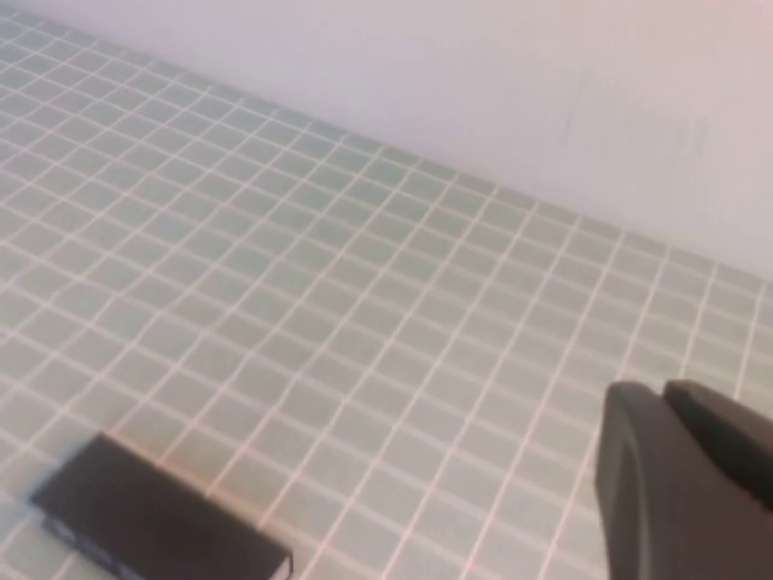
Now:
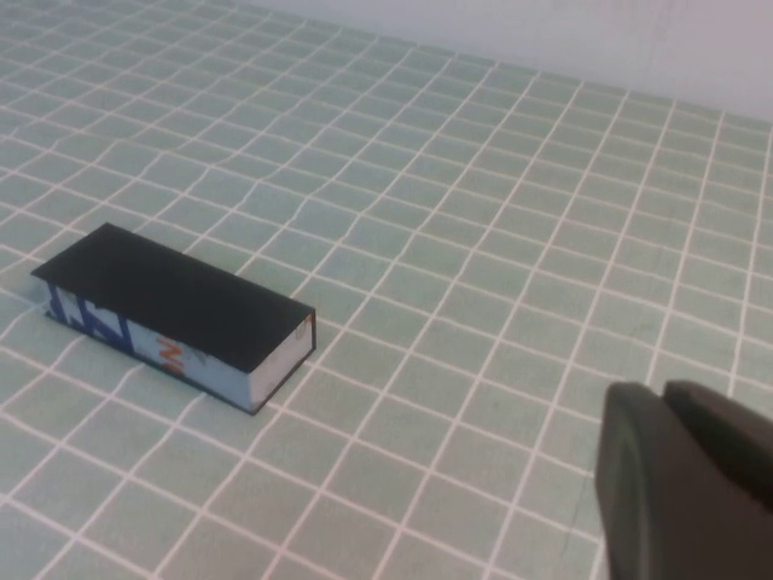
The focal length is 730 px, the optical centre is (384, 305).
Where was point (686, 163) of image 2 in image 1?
[666, 335]
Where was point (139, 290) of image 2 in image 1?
[127, 528]
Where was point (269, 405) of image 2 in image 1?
out of view
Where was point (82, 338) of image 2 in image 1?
[75, 556]
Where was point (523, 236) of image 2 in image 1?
[500, 429]
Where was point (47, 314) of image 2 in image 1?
[42, 526]
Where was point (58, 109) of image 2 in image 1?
[58, 247]
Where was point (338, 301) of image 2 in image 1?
[317, 512]
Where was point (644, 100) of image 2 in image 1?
[633, 247]
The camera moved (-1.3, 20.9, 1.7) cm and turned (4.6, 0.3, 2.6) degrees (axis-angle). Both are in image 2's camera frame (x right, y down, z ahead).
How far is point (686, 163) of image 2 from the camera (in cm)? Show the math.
Same point in image 1: (666, 335)
Lens distortion: small
Without the rotation = (666, 335) rotated by (-4.6, -0.3, -2.6) degrees = (666, 381)
Shift in y = 381 - 163 = 218 px
Pixels from centre = 381 - 305 = 76 px
Depth = (focal length * move down - pixels from centre * move ahead) / shift = (730 * 20.9 - 76 * 1.7) / 218 = (15257 - 129.2) / 218 = 15127.8 / 218 = 69.4 cm
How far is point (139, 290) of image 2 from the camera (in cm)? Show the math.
Same point in image 1: (127, 528)
Lens distortion: small
Without the rotation = (127, 528) rotated by (-4.6, -0.3, -2.6) degrees = (127, 606)
Shift in y = 606 - 290 = 316 px
Pixels from centre = 606 - 305 = 301 px
Depth = (focal length * move down - pixels from centre * move ahead) / shift = (730 * 20.9 - 301 * 1.7) / 316 = (15257 - 511.7) / 316 = 14745.3 / 316 = 46.7 cm
